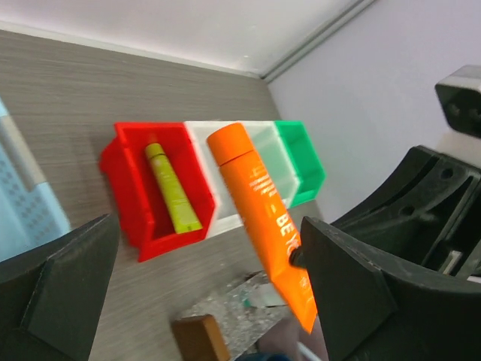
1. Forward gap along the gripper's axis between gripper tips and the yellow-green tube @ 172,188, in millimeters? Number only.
223
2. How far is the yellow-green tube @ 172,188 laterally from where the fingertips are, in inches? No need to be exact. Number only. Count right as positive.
-2
